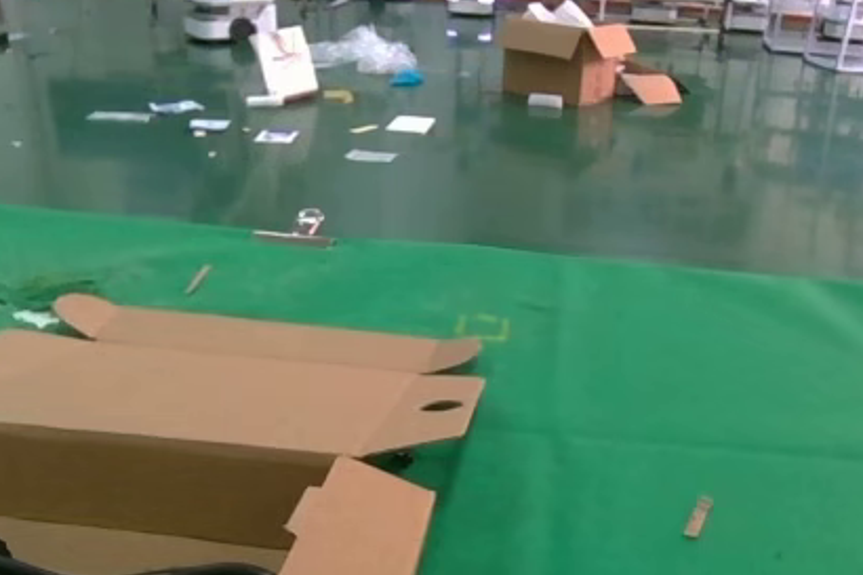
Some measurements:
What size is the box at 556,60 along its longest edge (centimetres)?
Roughly 57.7 cm.

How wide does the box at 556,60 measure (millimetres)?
Roughly 344 mm.

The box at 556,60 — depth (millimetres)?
Roughly 4079 mm.

